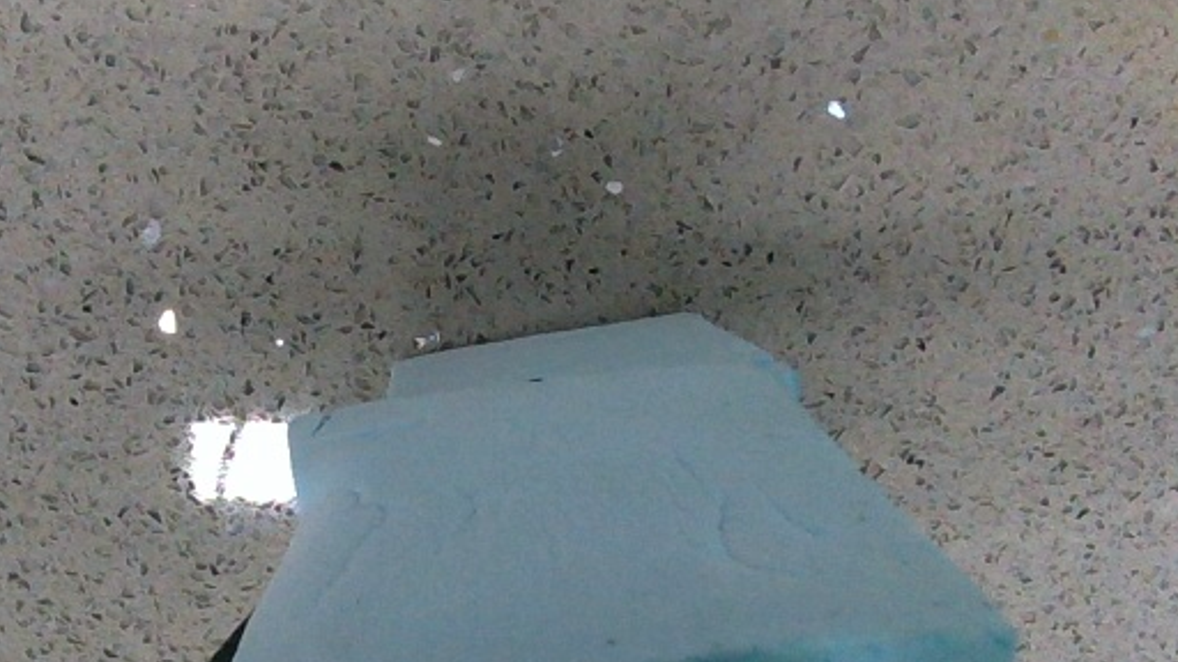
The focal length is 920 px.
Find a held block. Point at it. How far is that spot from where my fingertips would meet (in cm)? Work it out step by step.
Where the fingertips would meet: pixel (565, 566), depth ≈ 10.2 cm
Held block: pixel (613, 617), depth ≈ 6.2 cm
Ahead = object depth − fingertip depth = 6.2 − 10.2 = -4.0 cm
Right of the fingertips ≈ -0.1 cm
Down from the fingertips ≈ -0.4 cm
Distance = √(ahead² + right² + down²) = √((-4.0)² + (-0.1)² + (-0.4)²) = 4.0 cm
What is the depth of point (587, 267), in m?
0.18
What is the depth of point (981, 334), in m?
0.18
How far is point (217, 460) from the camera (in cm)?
18.4
